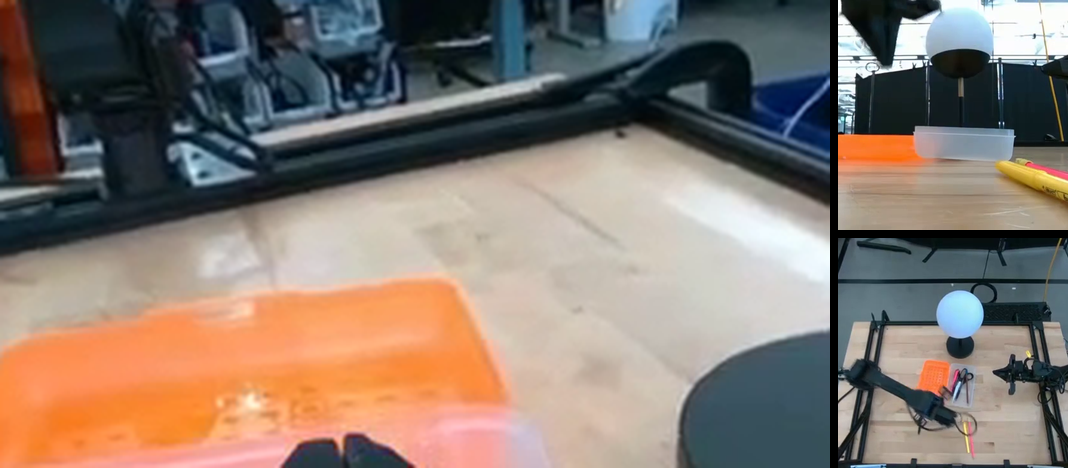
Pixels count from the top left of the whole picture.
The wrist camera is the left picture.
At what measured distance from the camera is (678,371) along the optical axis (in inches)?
17.10

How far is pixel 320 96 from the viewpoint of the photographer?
7.542 feet

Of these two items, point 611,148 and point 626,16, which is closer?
point 611,148

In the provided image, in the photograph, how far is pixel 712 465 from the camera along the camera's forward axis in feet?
1.066

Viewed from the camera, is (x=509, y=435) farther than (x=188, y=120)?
No

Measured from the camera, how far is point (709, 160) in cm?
67.7

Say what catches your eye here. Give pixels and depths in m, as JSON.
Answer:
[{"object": "box", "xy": [237, 401], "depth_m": 0.424}]

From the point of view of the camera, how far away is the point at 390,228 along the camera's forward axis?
62.8 centimetres

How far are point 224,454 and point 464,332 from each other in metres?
0.129

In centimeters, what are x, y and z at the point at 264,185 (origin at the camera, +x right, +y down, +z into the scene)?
(-10.8, -3.4, 69.7)

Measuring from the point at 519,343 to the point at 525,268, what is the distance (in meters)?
0.084

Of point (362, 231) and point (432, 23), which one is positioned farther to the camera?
point (432, 23)

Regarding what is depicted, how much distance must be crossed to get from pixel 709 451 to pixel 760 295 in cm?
17.4

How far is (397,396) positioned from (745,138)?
0.335 meters

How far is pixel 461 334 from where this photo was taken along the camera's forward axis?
0.428m

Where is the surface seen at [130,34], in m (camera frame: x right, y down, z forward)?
(-0.188, -0.132, 0.640)

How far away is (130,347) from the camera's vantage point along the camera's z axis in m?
0.446

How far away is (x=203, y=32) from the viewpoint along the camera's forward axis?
223.7 centimetres
